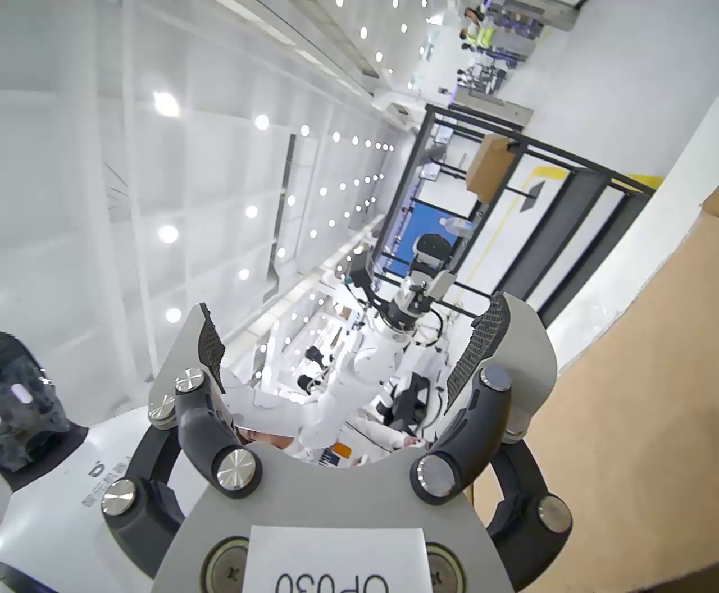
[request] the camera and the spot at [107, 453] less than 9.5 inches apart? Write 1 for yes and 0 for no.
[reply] 0
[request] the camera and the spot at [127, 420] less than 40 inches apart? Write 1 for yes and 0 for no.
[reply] 1
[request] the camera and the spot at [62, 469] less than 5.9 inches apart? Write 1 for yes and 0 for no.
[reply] 0
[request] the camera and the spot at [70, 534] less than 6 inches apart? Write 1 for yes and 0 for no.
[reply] 0
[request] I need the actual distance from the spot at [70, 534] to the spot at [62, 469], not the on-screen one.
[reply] 0.094 meters
